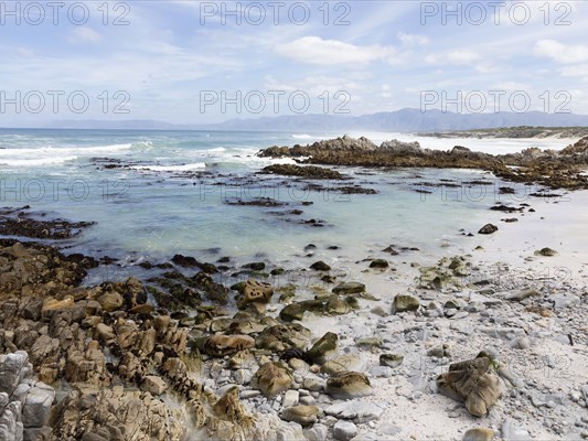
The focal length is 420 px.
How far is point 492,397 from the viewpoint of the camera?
501cm

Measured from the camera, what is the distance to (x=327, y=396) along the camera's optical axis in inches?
217

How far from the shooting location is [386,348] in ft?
21.9

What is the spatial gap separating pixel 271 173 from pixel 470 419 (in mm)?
30192

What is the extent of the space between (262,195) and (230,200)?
216cm

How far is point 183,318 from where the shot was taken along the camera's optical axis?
27.0 feet

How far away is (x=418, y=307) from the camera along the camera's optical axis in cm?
826

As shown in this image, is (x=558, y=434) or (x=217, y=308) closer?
(x=558, y=434)

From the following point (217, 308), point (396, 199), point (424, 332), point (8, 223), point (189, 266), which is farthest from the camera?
point (396, 199)

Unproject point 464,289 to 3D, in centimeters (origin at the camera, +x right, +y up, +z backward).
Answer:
(377, -152, -923)

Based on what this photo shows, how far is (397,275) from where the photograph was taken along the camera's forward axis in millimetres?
10421

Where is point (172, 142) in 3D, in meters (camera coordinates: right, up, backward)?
(-21.70, 13.94, -76.82)

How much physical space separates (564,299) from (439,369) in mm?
3923

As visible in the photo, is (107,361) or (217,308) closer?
(107,361)

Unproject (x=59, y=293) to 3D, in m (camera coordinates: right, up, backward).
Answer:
(-4.71, -1.47, -8.67)

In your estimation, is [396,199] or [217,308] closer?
[217,308]

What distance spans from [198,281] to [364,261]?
4443mm

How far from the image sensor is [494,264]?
429 inches

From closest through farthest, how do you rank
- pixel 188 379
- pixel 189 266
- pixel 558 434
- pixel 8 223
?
pixel 558 434 → pixel 188 379 → pixel 189 266 → pixel 8 223

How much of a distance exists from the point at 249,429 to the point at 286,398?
2.34ft

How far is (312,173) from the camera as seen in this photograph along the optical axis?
108ft

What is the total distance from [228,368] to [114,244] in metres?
8.40

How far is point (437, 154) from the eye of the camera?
151ft
